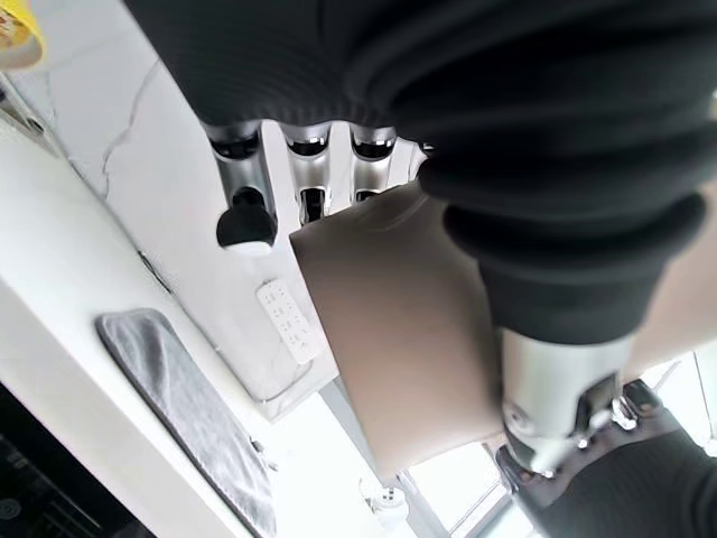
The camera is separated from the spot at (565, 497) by 15 cm.
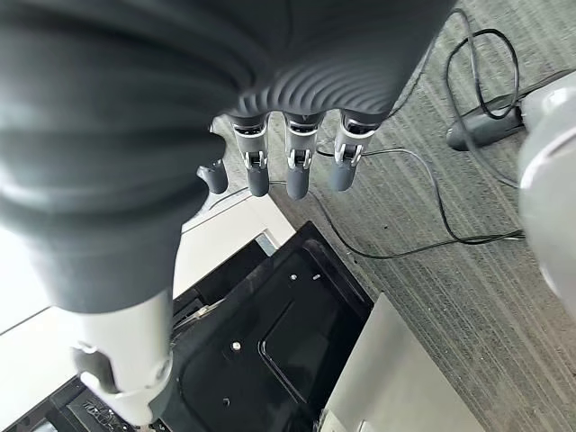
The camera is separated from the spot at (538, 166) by 18 cm.
